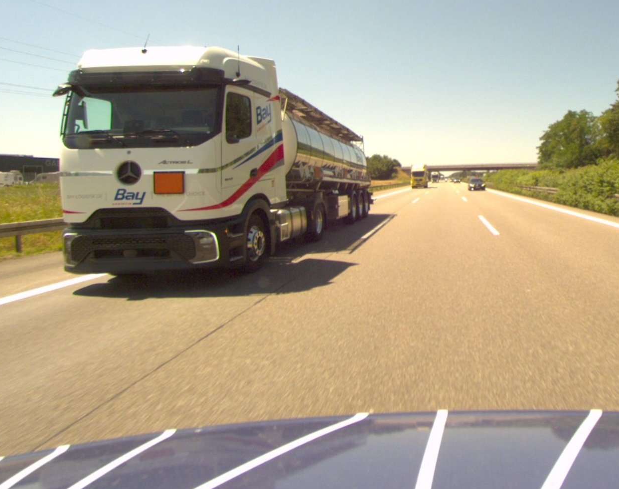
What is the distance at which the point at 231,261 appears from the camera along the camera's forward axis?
25.2ft

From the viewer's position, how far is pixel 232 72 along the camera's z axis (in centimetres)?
760

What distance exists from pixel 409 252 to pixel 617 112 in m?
75.0

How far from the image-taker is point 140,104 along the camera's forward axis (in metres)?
9.25

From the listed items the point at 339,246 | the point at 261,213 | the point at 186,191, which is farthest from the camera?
the point at 339,246

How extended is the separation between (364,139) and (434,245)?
33.6 feet

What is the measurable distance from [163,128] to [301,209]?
11.8 ft

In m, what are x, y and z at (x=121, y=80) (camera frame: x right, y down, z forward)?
(-2.66, -2.48, 7.59)

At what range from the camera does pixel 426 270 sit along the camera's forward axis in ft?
26.3

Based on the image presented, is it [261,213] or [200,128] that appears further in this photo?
[200,128]

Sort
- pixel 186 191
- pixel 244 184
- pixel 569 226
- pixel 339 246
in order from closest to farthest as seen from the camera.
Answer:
pixel 186 191 < pixel 244 184 < pixel 339 246 < pixel 569 226

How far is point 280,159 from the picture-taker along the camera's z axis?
368 inches

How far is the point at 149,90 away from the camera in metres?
7.50

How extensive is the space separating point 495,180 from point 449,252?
48.1 m

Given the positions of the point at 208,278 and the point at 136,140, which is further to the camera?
the point at 136,140

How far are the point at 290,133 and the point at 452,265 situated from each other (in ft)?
15.9

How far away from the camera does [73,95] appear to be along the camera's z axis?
774 centimetres

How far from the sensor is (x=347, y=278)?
797 centimetres

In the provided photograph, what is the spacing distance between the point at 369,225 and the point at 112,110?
31.3 ft

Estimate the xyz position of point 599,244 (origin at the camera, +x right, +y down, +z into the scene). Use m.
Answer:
(6.56, 0.10, 9.15)

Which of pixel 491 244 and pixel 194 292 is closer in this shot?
pixel 194 292

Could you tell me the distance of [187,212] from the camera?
287 inches

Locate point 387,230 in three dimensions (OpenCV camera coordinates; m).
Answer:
(2.55, -0.44, 14.59)
